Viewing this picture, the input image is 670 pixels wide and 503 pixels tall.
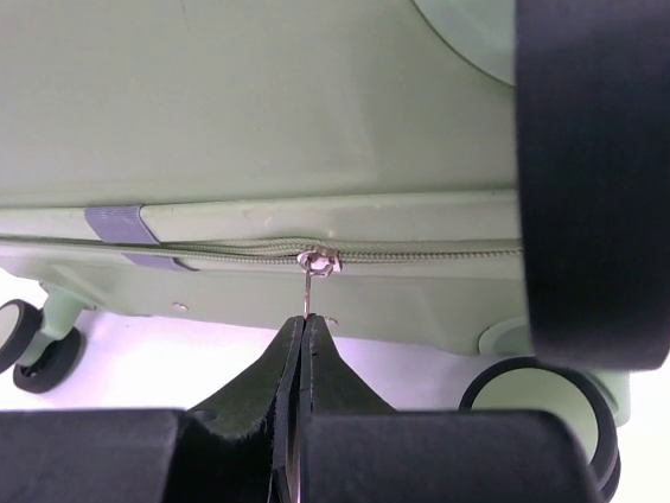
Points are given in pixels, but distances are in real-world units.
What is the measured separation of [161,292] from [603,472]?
0.219m

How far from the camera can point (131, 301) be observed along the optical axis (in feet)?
0.964

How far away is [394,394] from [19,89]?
0.205 meters

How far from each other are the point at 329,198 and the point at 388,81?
0.133ft

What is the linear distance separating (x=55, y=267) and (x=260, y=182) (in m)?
0.183

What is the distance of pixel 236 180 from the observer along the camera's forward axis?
140mm

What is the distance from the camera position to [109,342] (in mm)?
336

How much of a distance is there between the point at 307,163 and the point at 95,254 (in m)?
0.133

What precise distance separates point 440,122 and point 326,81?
0.088 ft

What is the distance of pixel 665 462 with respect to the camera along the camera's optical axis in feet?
0.621

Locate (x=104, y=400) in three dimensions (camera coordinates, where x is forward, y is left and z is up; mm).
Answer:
(305, 154, -100)

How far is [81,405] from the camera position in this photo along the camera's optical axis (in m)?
0.310

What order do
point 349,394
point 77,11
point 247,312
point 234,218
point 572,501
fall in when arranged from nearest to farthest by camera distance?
point 572,501 → point 349,394 → point 77,11 → point 234,218 → point 247,312

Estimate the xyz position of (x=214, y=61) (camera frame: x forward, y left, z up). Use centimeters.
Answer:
(10.9, 2.8, 4.4)

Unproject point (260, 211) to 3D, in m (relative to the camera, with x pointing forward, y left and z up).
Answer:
(0.144, 0.023, 0.012)

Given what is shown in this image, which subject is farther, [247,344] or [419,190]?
[247,344]

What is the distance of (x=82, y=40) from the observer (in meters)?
0.116

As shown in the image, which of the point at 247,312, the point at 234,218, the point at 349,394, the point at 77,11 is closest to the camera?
the point at 349,394

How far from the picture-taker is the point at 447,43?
0.090 metres

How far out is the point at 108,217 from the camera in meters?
0.175

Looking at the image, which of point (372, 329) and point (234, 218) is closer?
point (234, 218)

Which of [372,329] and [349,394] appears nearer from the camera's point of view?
[349,394]

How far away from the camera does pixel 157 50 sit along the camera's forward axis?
111mm
